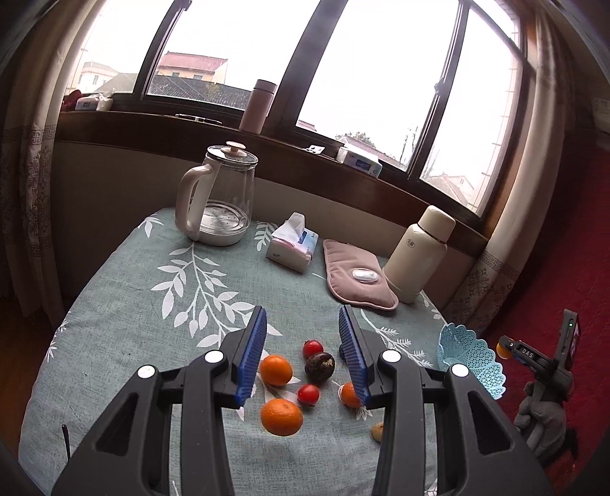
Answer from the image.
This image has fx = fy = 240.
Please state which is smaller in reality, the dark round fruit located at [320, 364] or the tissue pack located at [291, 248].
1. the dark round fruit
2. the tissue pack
1.
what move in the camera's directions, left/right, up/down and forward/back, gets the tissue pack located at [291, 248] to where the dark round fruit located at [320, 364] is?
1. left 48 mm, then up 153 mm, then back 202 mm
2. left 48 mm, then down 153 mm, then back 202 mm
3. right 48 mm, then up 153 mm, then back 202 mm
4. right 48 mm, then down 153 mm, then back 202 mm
4.
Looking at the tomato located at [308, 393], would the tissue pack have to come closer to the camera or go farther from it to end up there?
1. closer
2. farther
1.
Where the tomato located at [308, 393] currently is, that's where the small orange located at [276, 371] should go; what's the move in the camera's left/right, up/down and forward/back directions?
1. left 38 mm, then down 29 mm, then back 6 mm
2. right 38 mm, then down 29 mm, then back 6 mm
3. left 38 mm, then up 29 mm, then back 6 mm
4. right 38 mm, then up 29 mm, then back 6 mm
2.
